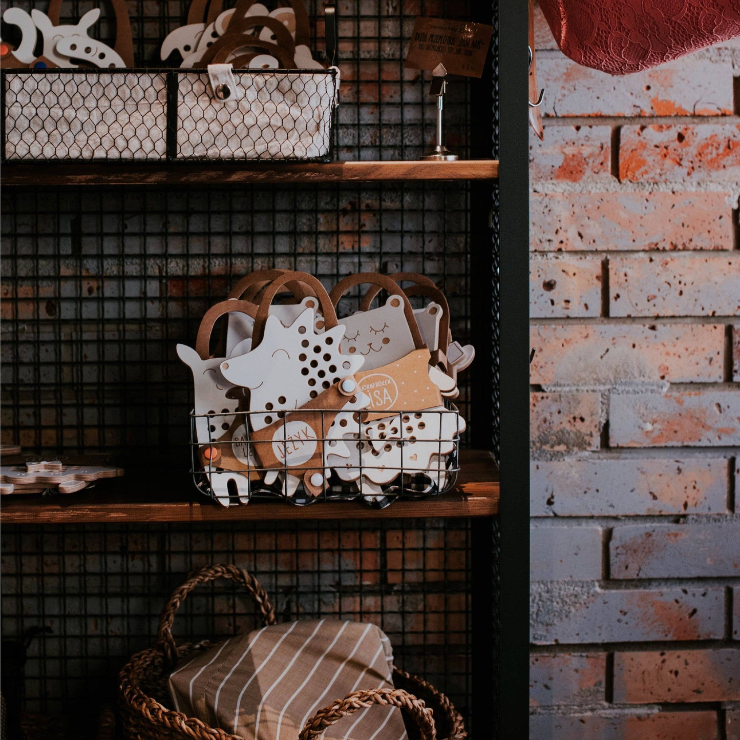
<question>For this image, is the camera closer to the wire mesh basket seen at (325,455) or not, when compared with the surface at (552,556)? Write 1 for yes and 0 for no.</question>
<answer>1</answer>
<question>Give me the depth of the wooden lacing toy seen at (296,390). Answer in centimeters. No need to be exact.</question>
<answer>Around 117 centimeters.</answer>
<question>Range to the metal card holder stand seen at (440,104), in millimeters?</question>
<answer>Around 1314 millimeters.</answer>
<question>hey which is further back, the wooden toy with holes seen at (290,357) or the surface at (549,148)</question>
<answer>The surface at (549,148).</answer>
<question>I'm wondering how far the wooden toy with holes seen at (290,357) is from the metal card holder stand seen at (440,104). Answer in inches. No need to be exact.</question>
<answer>Around 15 inches.</answer>
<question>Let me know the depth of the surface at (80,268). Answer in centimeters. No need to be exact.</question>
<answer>Around 144 centimeters.</answer>
